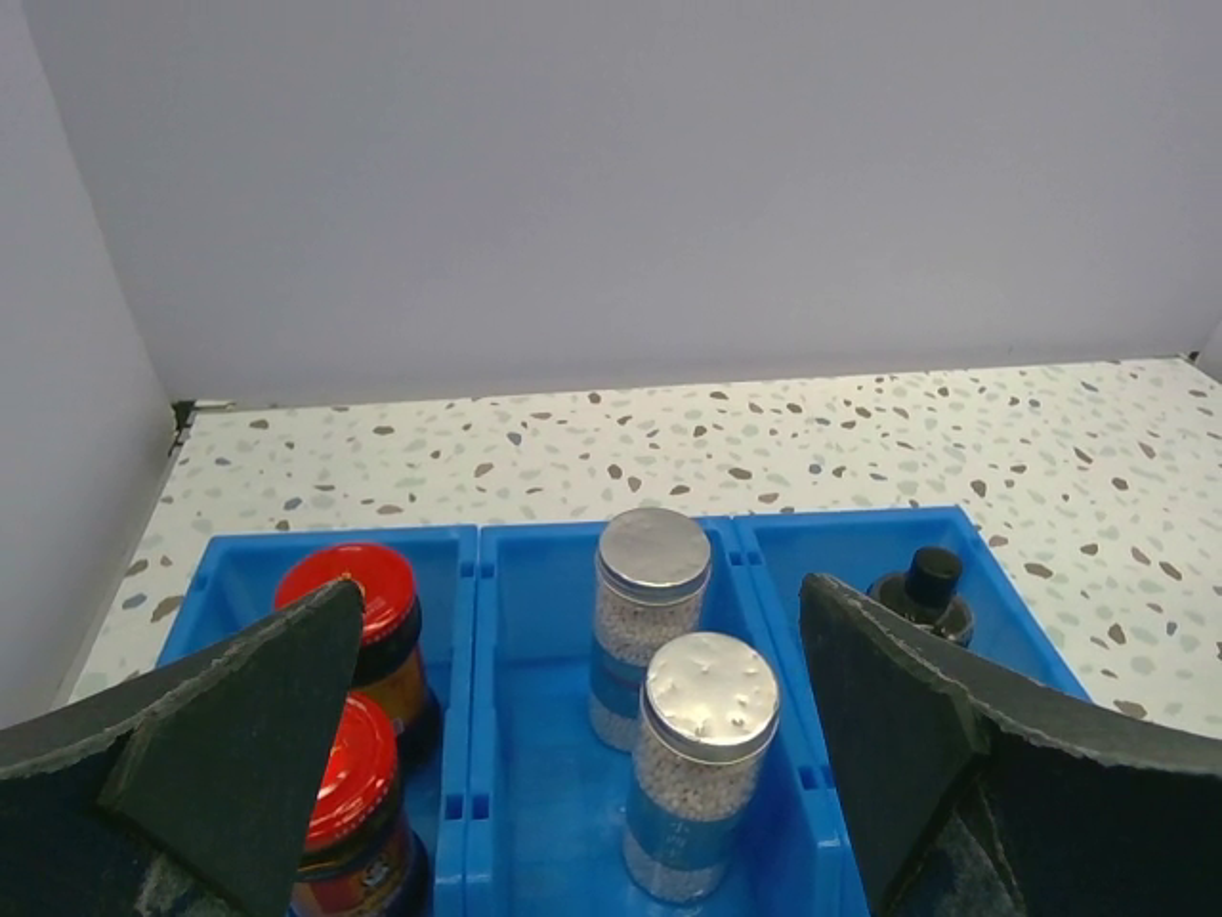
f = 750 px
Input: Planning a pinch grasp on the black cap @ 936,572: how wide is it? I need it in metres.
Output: 0.023 m
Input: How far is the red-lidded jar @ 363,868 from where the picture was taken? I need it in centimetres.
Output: 30.1 cm
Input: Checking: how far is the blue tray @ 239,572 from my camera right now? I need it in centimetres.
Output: 42.2 cm
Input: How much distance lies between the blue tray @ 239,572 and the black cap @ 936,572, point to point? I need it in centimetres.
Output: 38.2 cm
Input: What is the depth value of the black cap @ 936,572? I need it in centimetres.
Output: 38.1 cm
